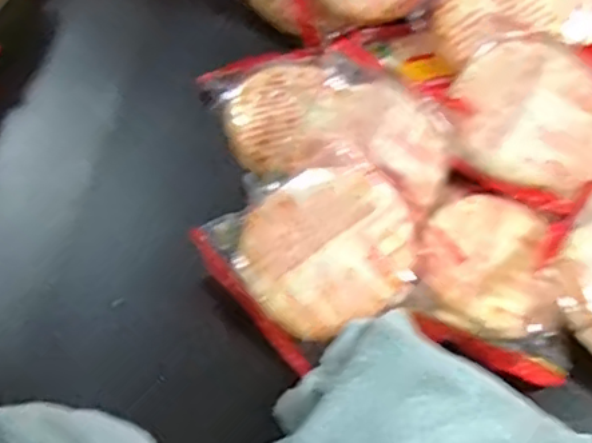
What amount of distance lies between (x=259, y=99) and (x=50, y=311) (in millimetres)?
170

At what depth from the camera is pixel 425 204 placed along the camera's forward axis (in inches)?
15.29

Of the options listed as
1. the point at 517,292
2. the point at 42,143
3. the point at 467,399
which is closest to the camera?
the point at 467,399

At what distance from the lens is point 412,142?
39.6 centimetres

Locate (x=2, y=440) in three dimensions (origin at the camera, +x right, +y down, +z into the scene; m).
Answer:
(-0.093, 0.070, 0.237)

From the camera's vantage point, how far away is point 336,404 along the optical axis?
312mm

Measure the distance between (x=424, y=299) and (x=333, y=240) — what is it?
54 mm

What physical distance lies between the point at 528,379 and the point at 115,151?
0.25m

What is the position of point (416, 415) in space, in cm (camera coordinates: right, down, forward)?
(5.0, 8.0, 31.3)

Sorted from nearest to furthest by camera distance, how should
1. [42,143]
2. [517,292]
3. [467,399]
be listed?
[467,399] → [517,292] → [42,143]

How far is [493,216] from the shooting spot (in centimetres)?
39.8

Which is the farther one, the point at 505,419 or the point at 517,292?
the point at 517,292

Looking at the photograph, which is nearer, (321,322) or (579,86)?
(321,322)

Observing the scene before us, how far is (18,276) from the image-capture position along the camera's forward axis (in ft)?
1.35

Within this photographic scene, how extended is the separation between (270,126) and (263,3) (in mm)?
103

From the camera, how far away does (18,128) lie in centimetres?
41.2

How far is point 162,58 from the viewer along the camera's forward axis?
45.4cm

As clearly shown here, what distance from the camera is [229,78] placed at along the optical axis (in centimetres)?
43.8

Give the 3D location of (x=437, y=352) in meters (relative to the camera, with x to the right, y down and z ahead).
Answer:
(0.062, 0.057, 0.329)

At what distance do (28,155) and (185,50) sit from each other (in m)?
0.12

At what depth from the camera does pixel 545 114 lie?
15.98 inches

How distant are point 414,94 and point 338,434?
0.616 ft

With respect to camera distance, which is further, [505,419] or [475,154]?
[475,154]
